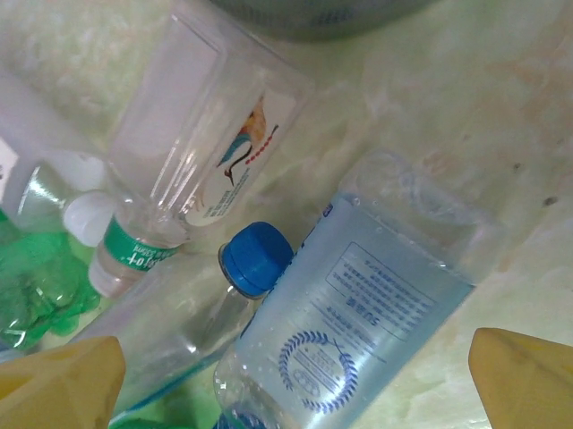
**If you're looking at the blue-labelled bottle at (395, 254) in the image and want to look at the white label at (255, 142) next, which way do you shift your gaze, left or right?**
left

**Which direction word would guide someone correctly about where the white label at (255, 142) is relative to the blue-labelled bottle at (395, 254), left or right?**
left

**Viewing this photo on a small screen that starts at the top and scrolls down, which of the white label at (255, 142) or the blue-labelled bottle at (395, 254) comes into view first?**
the white label

